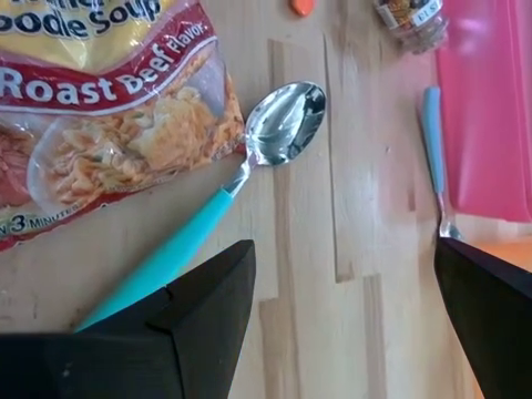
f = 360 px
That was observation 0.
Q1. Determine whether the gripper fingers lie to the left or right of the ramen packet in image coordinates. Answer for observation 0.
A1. right

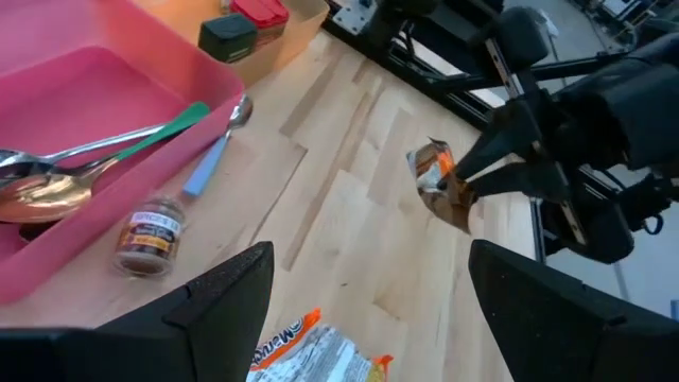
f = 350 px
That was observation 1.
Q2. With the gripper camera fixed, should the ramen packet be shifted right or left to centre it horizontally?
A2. left

